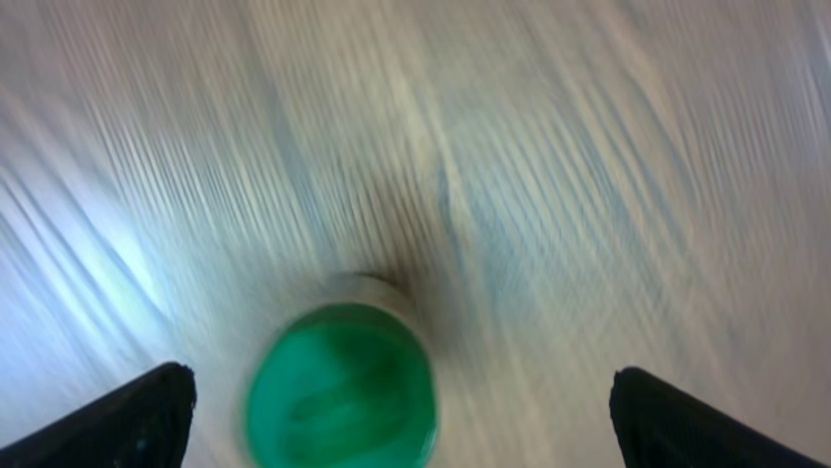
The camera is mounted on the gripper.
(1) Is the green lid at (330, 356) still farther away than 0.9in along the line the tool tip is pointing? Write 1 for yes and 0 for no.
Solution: 1
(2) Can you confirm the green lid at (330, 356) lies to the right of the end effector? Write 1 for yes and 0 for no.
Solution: 0
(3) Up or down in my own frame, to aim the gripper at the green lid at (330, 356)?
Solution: down
